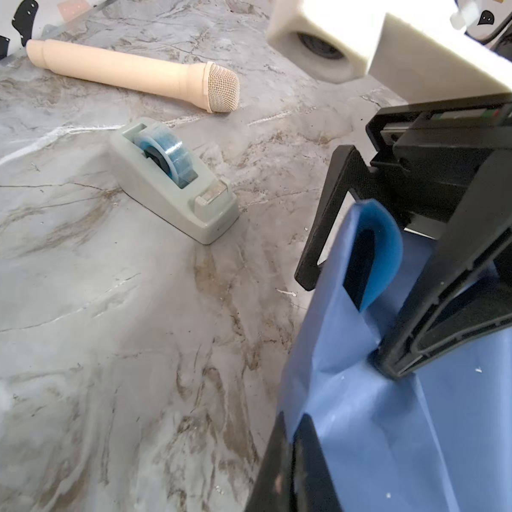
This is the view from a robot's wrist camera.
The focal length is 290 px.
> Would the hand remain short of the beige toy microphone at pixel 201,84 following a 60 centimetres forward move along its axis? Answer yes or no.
no
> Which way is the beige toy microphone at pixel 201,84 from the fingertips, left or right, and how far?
103 millimetres to the left
